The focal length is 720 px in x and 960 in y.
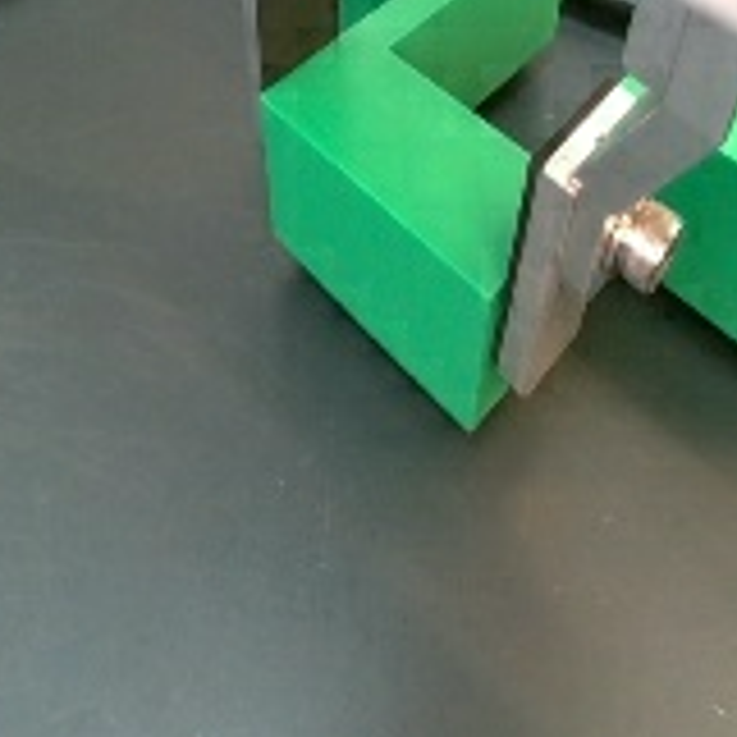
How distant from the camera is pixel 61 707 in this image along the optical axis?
123 mm

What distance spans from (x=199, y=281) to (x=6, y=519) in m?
0.058

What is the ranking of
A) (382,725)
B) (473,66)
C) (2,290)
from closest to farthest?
1. (382,725)
2. (2,290)
3. (473,66)

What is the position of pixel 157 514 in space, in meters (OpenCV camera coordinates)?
(-0.042, 0.022, 0.141)

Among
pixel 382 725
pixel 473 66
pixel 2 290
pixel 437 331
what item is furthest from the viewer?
pixel 473 66

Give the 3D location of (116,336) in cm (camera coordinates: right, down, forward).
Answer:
(-5.8, -0.6, 16.4)

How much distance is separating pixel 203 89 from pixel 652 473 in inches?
5.78

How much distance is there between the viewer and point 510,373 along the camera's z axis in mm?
137

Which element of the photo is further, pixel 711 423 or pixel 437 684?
pixel 711 423

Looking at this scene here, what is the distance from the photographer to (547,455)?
0.487 ft

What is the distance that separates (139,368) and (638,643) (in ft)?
0.362

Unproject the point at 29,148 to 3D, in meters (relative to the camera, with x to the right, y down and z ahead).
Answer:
(-0.094, -0.046, 0.197)

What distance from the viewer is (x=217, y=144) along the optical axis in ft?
0.648

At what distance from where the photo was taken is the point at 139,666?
0.415 feet

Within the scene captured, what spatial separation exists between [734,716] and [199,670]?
0.093 meters

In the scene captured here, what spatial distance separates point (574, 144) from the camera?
0.113 metres

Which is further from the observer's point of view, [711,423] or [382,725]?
[711,423]

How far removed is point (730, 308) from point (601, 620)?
0.215 ft

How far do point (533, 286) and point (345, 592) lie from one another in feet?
0.177

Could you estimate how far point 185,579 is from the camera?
0.135m

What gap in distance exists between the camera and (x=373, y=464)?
14.7cm

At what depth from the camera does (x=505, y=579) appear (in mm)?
135
